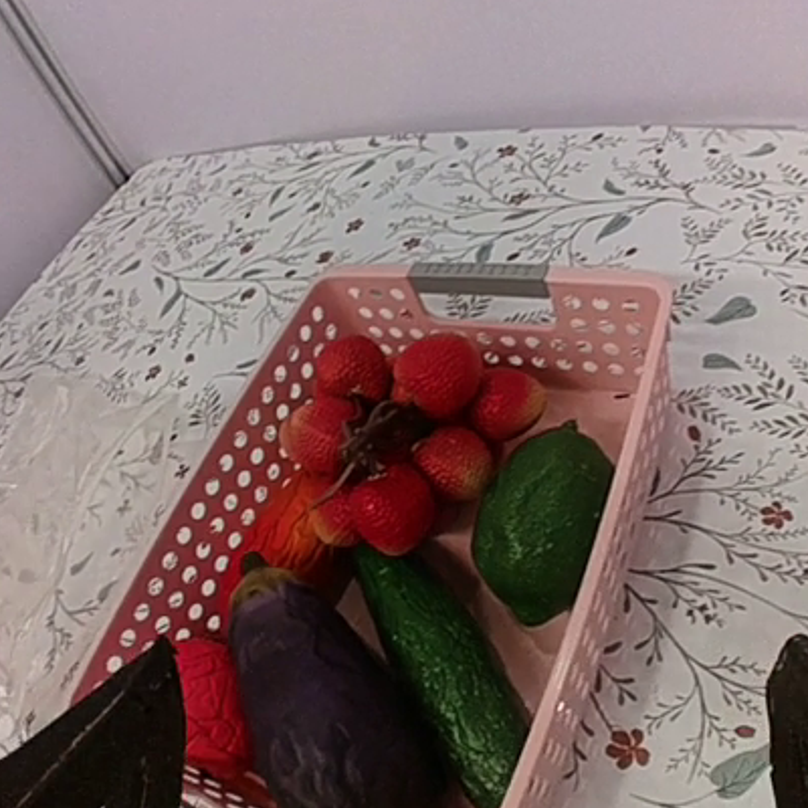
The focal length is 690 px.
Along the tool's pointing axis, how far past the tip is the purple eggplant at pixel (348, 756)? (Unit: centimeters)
About 7.0cm.
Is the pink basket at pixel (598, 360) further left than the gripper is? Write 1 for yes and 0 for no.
0
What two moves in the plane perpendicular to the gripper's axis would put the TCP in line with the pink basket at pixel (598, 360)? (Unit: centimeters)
In the gripper's own frame, pointing the fingers straight at the pink basket at pixel (598, 360) calls for a shift of 6.9cm right and 7.5cm down.
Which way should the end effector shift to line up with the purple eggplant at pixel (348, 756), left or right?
Left, no doubt.
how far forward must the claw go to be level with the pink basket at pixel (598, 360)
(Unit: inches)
Roughly 10.0in ahead of the tips.
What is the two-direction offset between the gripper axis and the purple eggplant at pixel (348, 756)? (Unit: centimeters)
It's 4.4cm left and 14.4cm down in the gripper's frame.
